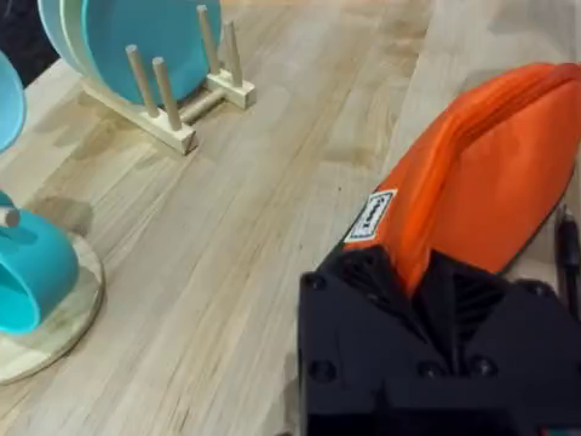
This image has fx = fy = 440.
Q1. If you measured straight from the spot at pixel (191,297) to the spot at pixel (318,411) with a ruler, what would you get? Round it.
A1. 18 cm

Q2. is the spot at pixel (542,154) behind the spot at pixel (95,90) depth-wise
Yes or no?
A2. no

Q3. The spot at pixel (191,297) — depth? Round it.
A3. 27 cm

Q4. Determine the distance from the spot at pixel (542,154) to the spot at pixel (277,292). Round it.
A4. 16 cm

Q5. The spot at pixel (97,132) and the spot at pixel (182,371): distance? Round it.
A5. 21 cm

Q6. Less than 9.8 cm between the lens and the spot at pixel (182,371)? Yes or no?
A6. no

